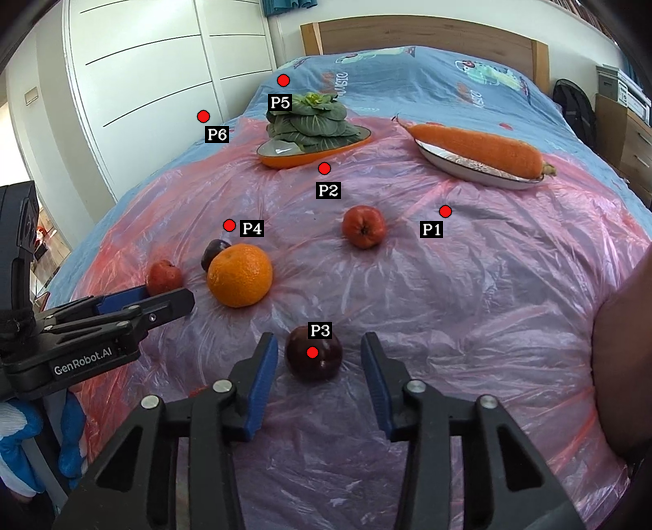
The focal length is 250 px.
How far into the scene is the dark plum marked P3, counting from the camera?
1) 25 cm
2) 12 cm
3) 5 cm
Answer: 2
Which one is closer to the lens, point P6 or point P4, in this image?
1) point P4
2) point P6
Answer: 1
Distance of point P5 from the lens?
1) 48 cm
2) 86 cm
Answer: 2
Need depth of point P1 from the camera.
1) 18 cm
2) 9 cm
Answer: 1
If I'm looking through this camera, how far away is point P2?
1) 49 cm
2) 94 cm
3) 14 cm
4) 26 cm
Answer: 4
